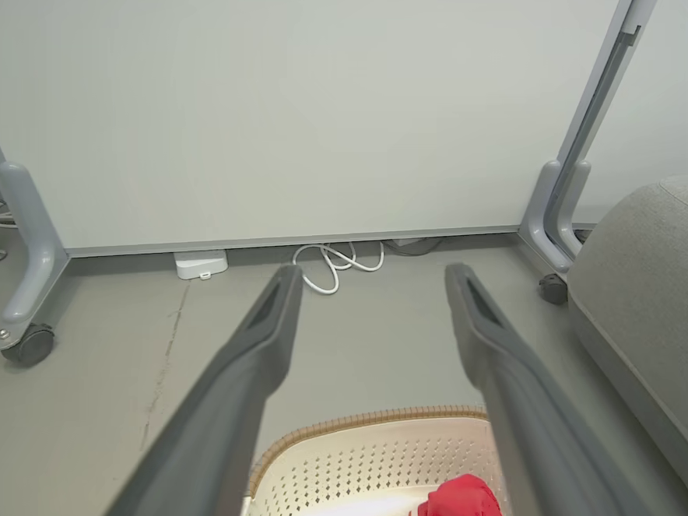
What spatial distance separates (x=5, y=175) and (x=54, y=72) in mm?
186

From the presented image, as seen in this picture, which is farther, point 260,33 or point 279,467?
point 260,33

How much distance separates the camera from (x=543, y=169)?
2.452 feet

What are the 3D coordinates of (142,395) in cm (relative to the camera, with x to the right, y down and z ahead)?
(-29.0, 19.9, 58.2)

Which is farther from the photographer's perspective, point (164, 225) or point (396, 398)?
point (164, 225)

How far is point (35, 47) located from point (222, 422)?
66.0 centimetres

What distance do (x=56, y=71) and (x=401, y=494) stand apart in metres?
0.711

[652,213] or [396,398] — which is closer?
[652,213]

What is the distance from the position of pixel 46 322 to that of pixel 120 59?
0.449 meters

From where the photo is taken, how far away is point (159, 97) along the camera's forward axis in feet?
1.874

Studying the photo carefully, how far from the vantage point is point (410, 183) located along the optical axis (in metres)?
0.724

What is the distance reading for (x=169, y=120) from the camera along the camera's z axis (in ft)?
1.944

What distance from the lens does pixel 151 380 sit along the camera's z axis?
1.975ft

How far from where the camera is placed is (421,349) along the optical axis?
655 mm

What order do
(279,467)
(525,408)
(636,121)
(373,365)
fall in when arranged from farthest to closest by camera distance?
1. (636,121)
2. (373,365)
3. (279,467)
4. (525,408)

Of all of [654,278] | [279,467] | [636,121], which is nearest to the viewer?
[279,467]

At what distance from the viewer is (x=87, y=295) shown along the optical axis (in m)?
0.730

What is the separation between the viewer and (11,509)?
465 millimetres

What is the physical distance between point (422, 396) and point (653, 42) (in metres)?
0.748

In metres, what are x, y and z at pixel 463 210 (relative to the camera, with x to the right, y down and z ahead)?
(0.255, -0.102, 0.785)

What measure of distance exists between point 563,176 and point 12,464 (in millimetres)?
1032

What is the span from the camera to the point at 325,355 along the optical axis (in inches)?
25.37

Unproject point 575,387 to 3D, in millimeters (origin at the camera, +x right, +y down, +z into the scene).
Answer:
(386, 217, 597)
